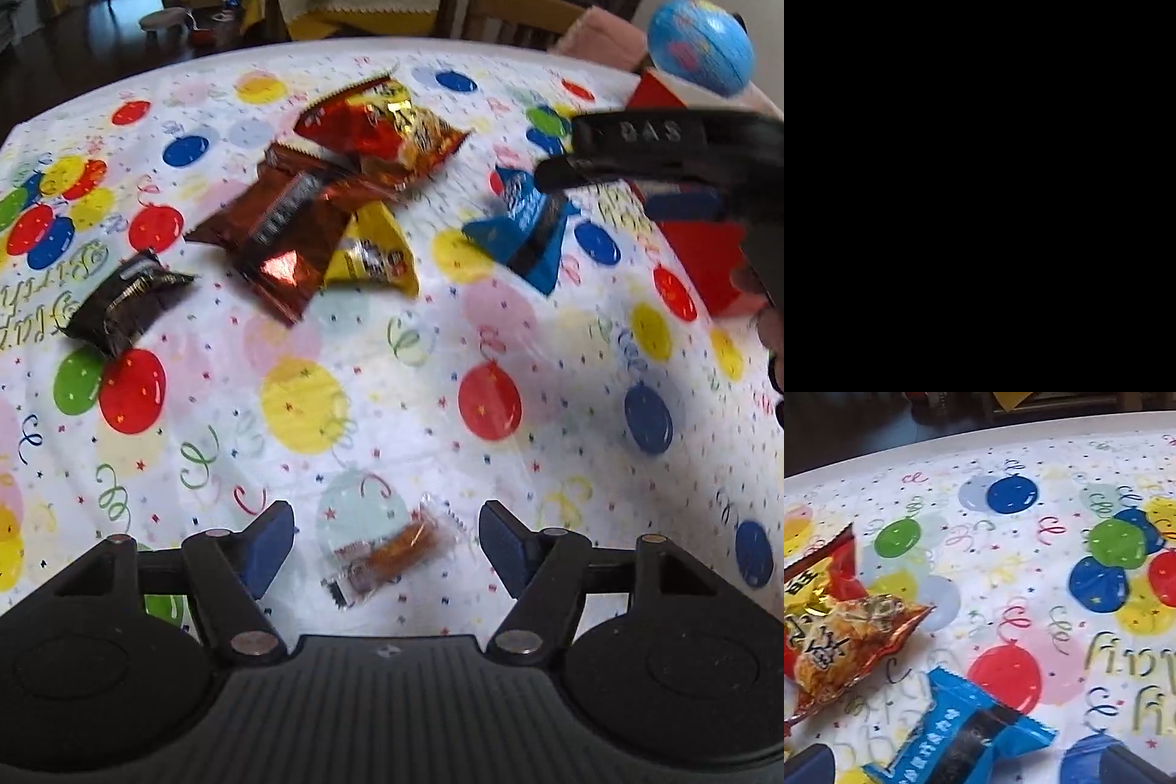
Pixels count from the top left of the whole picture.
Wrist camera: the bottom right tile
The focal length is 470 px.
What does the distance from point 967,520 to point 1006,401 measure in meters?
1.63

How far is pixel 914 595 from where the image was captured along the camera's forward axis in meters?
0.31

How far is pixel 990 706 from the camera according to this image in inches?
8.18

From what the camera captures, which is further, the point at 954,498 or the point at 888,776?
the point at 954,498

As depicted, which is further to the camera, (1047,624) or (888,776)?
(1047,624)

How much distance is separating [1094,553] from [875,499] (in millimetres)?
201

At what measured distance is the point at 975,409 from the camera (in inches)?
84.20

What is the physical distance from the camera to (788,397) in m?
2.98

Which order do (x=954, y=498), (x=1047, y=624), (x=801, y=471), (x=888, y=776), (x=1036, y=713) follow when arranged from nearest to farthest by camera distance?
(x=888, y=776) < (x=1036, y=713) < (x=1047, y=624) < (x=954, y=498) < (x=801, y=471)

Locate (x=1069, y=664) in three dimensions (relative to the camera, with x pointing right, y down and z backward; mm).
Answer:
(50, 42, -255)

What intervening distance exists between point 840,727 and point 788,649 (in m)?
0.06

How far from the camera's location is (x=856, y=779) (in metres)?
0.23

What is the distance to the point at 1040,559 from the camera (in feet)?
1.05

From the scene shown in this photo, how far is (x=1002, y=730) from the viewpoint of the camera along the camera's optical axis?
19.5 centimetres

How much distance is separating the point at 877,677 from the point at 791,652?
5.9 cm

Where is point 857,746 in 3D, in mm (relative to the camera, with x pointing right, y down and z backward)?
(-67, 85, -239)

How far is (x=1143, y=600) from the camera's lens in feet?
0.92
